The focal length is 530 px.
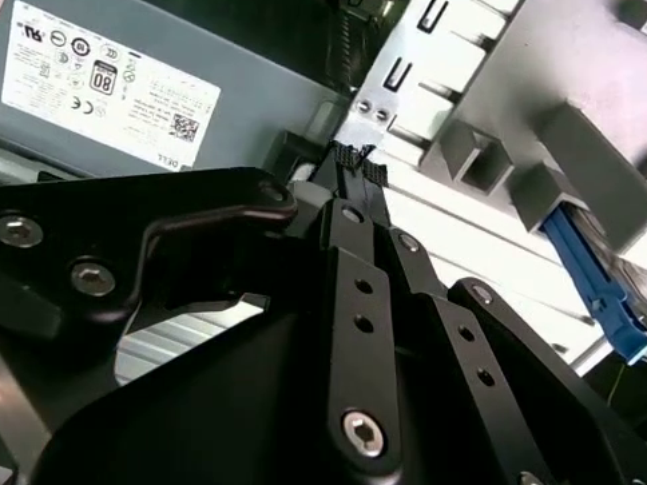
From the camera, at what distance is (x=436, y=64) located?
34.1cm

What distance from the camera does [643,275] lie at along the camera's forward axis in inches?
12.08

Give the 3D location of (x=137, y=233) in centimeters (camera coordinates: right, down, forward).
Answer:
(-2.9, -0.2, 8.2)

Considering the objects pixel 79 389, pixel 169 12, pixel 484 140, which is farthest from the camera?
pixel 484 140

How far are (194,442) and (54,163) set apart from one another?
18.9cm

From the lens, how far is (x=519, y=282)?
0.449 m

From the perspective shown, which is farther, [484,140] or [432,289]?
[484,140]

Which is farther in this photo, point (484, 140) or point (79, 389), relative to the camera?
point (484, 140)

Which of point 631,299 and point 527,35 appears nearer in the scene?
point 631,299

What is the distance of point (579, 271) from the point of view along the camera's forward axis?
0.315 meters

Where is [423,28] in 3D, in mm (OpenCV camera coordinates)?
(32, -69, 166)

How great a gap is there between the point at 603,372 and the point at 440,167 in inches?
60.42

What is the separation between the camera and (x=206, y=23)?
0.618ft

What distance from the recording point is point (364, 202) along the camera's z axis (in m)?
0.141

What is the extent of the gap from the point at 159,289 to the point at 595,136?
0.299m

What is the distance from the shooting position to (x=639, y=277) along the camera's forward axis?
304mm

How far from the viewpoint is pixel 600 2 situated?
0.312 metres

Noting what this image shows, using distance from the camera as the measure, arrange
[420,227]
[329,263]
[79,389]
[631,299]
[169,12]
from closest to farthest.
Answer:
[79,389] < [329,263] < [169,12] < [631,299] < [420,227]

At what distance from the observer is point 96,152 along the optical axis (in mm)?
212

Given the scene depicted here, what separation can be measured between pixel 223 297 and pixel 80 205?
34mm

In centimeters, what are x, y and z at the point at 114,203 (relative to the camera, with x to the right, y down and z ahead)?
(-3.4, -0.6, 8.6)
